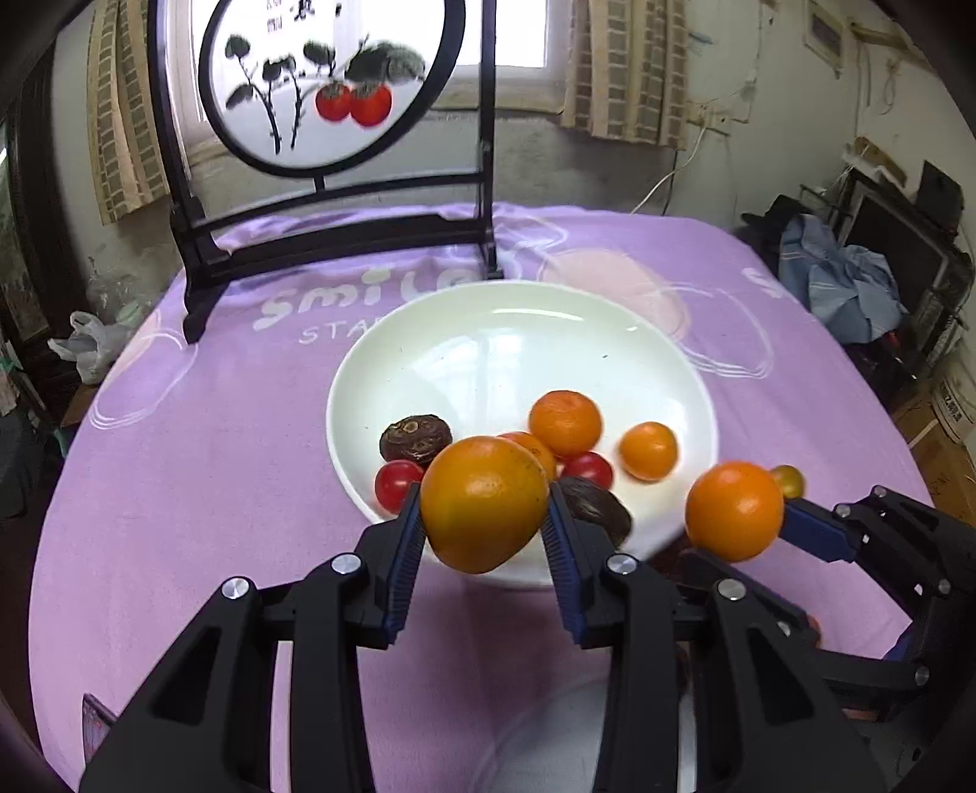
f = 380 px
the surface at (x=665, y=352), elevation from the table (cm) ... 1.8
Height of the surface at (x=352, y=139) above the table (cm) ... 14.7
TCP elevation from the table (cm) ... 7.9
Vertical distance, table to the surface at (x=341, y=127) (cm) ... 16.0
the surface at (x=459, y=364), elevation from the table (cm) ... 0.0
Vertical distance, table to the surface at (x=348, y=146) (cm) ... 13.9
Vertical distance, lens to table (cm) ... 20.2
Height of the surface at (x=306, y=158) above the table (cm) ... 13.4
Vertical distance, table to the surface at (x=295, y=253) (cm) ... 2.9
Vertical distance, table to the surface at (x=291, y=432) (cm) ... 0.0
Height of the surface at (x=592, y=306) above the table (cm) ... 1.6
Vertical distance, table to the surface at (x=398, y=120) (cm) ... 16.1
